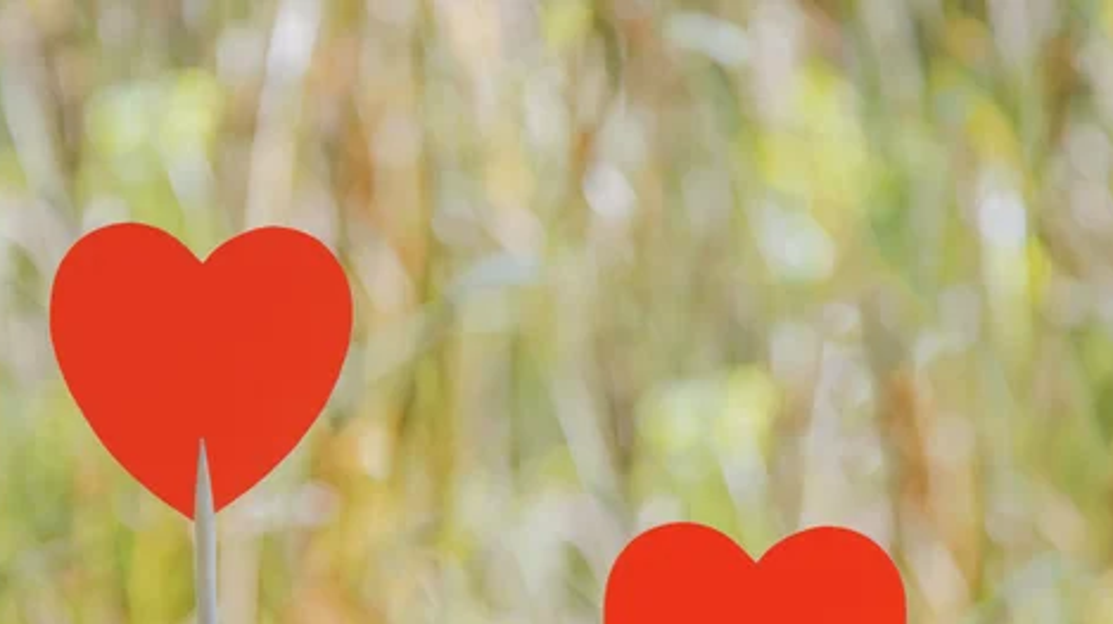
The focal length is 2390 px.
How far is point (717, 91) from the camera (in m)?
0.35
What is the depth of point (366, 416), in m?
0.36
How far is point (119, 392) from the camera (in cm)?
26.9
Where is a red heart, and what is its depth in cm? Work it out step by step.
Location: (200, 349)
Endpoints: (53, 342), (345, 357)
Size in the image = √((345 - 53)² + (357 - 342)²) = 292 px
Physical size ≈ 3.3 cm
Distance = focal length × physical size / size in the image = 2390 × 3.3 / 292 = 27.0 cm
